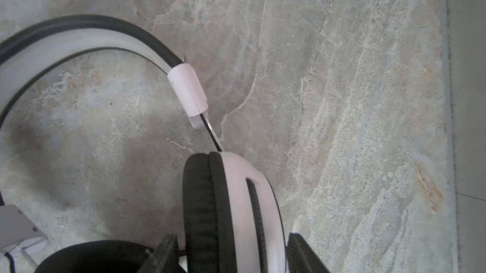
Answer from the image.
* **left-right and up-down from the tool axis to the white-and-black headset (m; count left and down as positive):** (-0.003, -0.004)
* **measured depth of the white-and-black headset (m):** 0.094
